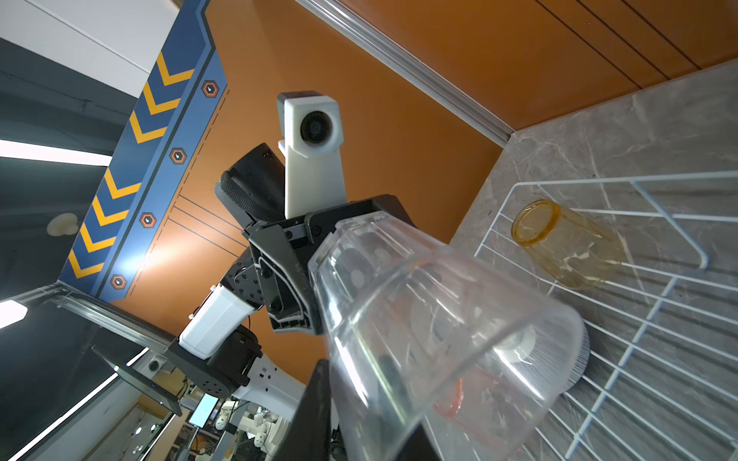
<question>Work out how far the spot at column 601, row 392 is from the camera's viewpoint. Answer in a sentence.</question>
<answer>The image puts the spot at column 601, row 392 at a depth of 27.2 centimeters.</answer>
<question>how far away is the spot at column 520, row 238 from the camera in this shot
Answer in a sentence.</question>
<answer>From the viewpoint of this photo, the spot at column 520, row 238 is 33.2 centimeters away.</answer>
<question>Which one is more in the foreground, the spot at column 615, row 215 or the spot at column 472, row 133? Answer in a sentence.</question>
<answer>Depth-wise, of the spot at column 615, row 215 and the spot at column 472, row 133, the nearer is the spot at column 615, row 215.</answer>
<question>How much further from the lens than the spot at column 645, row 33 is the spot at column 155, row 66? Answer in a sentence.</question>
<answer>The depth gap between the spot at column 645, row 33 and the farther spot at column 155, row 66 is 32.7 centimeters.</answer>
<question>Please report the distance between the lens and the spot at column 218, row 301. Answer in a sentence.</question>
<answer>Seen from the camera, the spot at column 218, row 301 lies at a depth of 33.4 centimeters.</answer>
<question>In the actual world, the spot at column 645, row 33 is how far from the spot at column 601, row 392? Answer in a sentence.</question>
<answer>The spot at column 601, row 392 lies at a distance from the spot at column 645, row 33 of about 45.8 centimeters.</answer>
